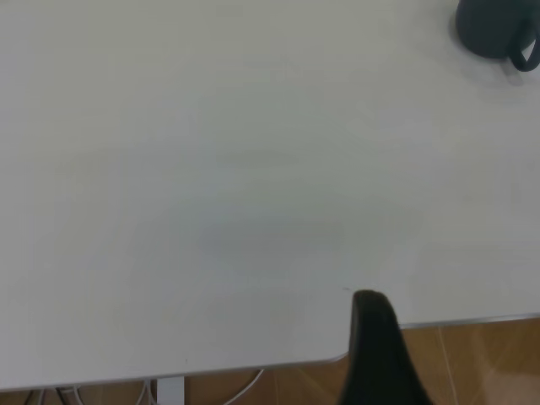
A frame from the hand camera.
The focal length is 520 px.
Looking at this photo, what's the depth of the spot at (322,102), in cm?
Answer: 52.9 centimeters
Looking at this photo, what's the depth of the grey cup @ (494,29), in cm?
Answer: 51.6 centimeters
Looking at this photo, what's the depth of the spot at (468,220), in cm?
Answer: 47.2 centimeters
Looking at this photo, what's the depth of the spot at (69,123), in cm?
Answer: 51.6 centimeters
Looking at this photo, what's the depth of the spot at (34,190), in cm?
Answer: 48.4 centimeters
